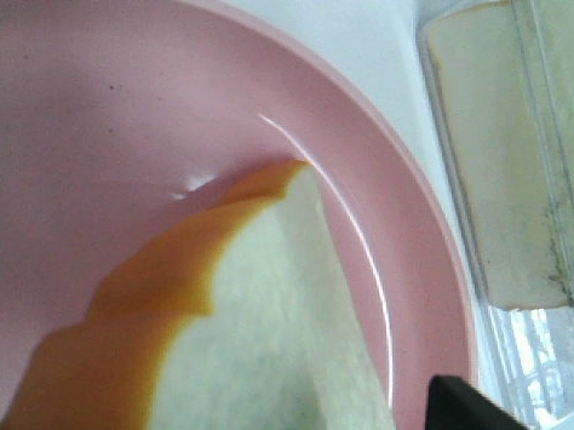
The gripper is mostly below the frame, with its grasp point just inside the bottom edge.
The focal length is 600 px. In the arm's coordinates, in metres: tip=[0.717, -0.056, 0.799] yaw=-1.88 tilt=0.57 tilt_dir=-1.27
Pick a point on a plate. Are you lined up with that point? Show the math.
Plate: pixel (58, 130)
Where the gripper would land: (172, 363)
Error right in the image ≈ -0.031 m
Error up in the image ≈ 0.063 m
Image right, in the arm's axes = (cos(yaw), sin(yaw)) = (cos(-1.88), sin(-1.88)) = (-0.304, -0.953)
Image up, in the arm's axes = (-sin(yaw), cos(yaw)) = (0.953, -0.304)
Move = error right × image right + error up × image up = -0.031 × (-0.304, -0.953) + 0.063 × (0.953, -0.304) = (0.069, 0.010) m
Target = tip + move = (0.717, -0.056) + (0.069, 0.010) = (0.786, -0.046) m
Length of the move = √(0.069² + 0.010²) = 0.070 m
Lined up (within 0.02 m)? 0.070 ≥ 0.02, so no
